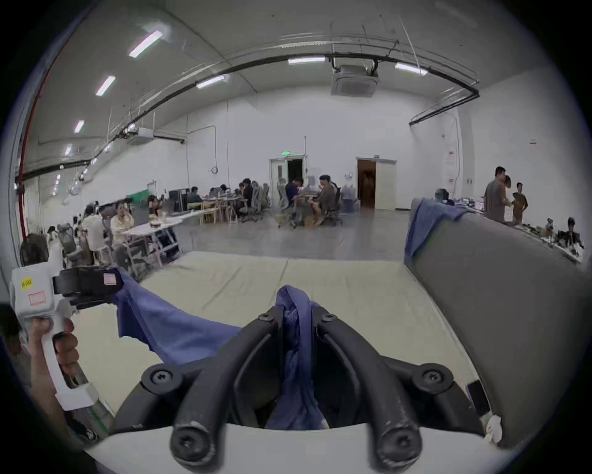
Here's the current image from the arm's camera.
**Question:** how far behind the spot at x=291, y=214, depth-wise, is the spot at x=361, y=160? A rough figure will do.
**Answer:** 1.8 metres.

**Question:** When you look at this photo, can you tell me which of the two, the spot at x=356, y=93 or the spot at x=271, y=170, is positioned farther away from the camera that took it?
**Answer:** The spot at x=271, y=170.

**Question:** Work out whether the spot at x=430, y=191 or the spot at x=181, y=218 is the more distant one.
**Answer:** The spot at x=430, y=191.

**Question:** Please give distance of the spot at x=181, y=218 from the spot at x=222, y=133. A rough figure will do.
**Answer:** 6.8 metres.

**Question:** Tell me the distance between the camera and the spot at x=222, y=133. A rough figure will do.
**Answer:** 6.7 metres.

